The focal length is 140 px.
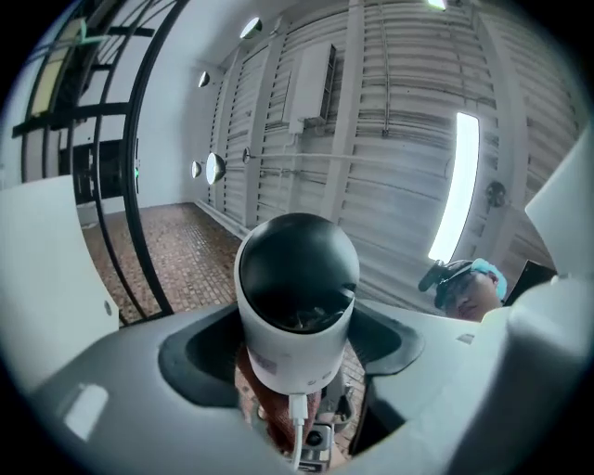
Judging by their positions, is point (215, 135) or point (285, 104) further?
point (215, 135)

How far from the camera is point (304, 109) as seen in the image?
1.487 metres

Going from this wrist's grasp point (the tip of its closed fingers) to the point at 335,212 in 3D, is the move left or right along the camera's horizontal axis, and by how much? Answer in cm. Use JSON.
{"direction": "right", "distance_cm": 49.3}

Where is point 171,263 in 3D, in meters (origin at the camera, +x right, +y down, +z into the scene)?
(-1.754, 0.418, 1.560)

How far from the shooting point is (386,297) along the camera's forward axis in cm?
129.4

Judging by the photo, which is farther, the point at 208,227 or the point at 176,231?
the point at 208,227

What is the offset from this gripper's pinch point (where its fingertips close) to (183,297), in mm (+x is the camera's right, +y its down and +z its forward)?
(-1202, 616, 1060)

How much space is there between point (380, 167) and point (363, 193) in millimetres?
377

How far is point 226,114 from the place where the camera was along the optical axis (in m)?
3.146

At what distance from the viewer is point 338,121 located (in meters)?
1.318

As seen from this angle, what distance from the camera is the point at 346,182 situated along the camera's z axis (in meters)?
1.718

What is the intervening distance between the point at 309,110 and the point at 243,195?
200.5 centimetres

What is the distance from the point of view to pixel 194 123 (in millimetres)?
3638

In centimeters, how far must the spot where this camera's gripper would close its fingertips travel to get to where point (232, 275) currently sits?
183.5

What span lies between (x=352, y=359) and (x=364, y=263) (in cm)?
100.6

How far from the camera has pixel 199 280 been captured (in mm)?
1444

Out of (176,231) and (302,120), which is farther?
(176,231)

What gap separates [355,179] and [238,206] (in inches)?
123.42

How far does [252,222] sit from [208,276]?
1.775 metres

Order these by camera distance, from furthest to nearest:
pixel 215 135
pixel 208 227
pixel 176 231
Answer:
pixel 215 135 > pixel 208 227 > pixel 176 231

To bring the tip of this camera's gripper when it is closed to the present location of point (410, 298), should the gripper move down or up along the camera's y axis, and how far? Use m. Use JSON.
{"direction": "down", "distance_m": 0.606}

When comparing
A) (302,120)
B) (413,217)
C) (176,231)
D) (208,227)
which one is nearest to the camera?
(413,217)

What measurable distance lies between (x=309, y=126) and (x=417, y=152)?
148.3 centimetres

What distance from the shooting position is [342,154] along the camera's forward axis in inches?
55.16

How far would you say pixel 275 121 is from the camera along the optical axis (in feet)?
7.408

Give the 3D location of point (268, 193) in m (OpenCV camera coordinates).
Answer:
(-0.561, -0.830, 2.752)

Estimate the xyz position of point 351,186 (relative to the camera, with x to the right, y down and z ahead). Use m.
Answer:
(0.718, -0.621, 1.714)
